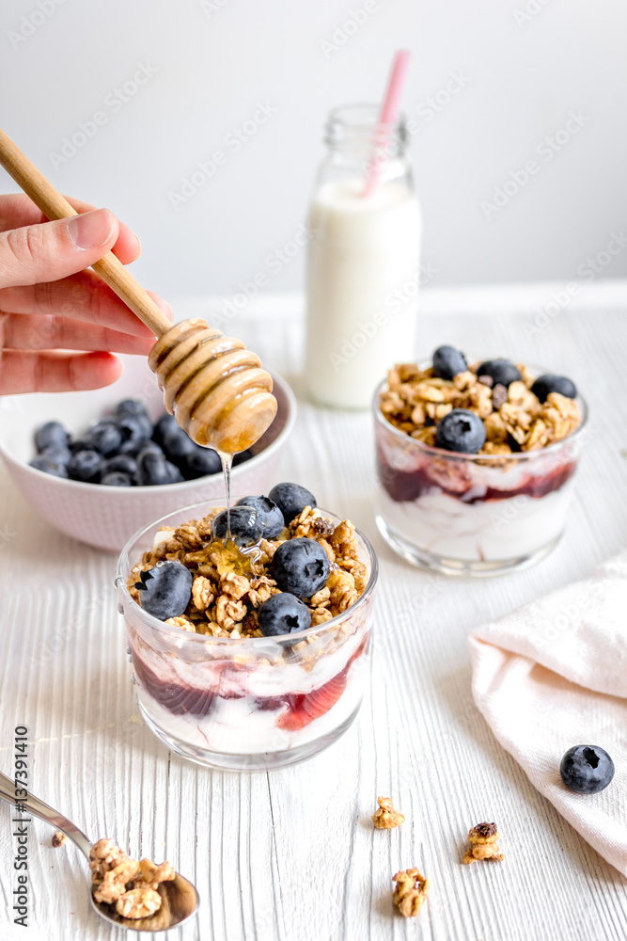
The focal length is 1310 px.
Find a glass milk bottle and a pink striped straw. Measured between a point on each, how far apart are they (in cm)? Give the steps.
Glass milk bottle: at (361, 263), depth ≈ 70.3 cm
Pink striped straw: at (386, 119), depth ≈ 68.7 cm
Difference across the image ≈ 7.4 cm
Depth difference = 70.3 - 68.7 = 1.6 cm
Distance = sqrt(difference across the image^2 + depth difference^2) = sqrt(7.4^2 + 1.6^2) = 7.6 cm
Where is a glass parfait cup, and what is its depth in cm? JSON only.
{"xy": [245, 675], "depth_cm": 44.8}
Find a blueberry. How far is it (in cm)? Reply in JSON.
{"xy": [165, 590], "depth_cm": 46.2}
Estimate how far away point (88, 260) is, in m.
0.482
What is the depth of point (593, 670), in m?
0.517
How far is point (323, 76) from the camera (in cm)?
90.5
